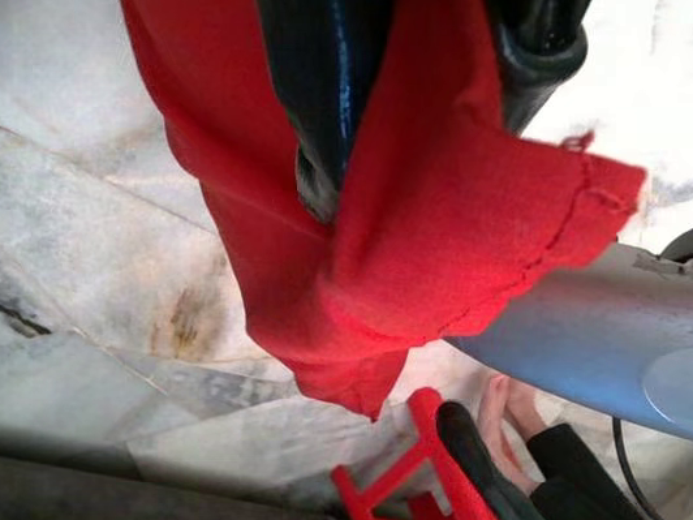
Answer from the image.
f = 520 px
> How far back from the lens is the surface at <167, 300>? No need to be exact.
~88 cm
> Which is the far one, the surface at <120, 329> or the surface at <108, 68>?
The surface at <120, 329>
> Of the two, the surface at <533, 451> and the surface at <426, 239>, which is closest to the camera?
The surface at <426, 239>
